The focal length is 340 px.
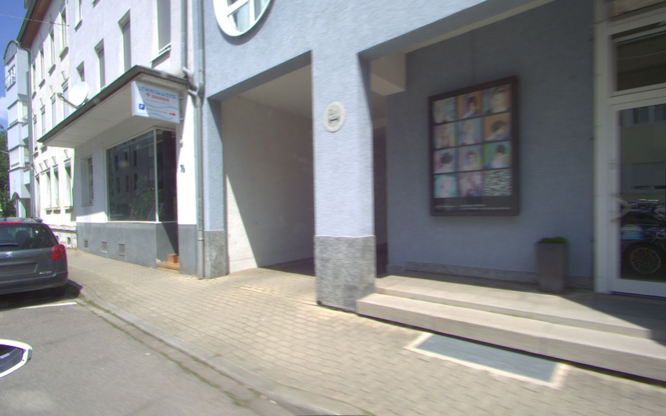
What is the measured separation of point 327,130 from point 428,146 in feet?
6.12

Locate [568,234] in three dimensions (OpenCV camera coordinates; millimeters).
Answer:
(3081, 250, 4459)

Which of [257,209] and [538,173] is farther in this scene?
[257,209]

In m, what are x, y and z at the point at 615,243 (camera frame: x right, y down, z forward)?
(3.34, 0.33, 4.03)

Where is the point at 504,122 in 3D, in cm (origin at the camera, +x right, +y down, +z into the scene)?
(242, -124, 480)

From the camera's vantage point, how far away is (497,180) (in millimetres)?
4881

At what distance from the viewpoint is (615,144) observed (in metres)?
4.03

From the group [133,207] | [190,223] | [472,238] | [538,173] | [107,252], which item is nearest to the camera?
[538,173]

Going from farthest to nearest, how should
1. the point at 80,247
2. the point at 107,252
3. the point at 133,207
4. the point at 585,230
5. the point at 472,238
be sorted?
the point at 80,247 → the point at 107,252 → the point at 133,207 → the point at 472,238 → the point at 585,230

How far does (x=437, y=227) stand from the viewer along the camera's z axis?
563 cm

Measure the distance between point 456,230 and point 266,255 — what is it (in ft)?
16.1

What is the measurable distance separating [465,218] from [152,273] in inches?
267

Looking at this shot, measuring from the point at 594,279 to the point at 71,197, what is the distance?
1867 centimetres

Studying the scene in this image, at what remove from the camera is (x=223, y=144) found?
730 centimetres

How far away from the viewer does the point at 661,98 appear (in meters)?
3.76

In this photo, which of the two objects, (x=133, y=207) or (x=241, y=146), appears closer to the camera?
(x=241, y=146)

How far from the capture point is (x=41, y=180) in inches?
795

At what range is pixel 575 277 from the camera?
439cm

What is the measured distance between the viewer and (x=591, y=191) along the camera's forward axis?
4.30 m

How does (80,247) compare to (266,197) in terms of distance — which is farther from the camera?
(80,247)

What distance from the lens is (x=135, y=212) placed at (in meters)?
10.7

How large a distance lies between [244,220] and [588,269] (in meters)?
6.51

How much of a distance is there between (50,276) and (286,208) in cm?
506
